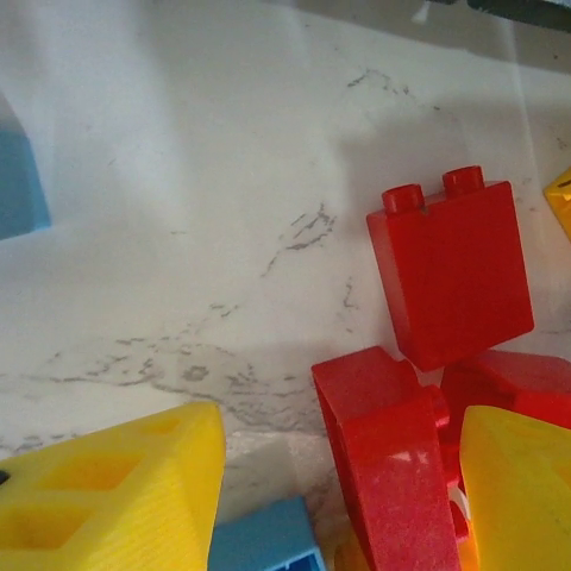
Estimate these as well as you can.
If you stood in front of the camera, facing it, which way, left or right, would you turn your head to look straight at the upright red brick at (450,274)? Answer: Left.
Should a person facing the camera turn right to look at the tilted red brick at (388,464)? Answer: No.
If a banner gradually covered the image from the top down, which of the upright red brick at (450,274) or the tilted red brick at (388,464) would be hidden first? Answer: The upright red brick.
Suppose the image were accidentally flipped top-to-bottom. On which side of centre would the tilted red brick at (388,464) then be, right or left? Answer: Right.
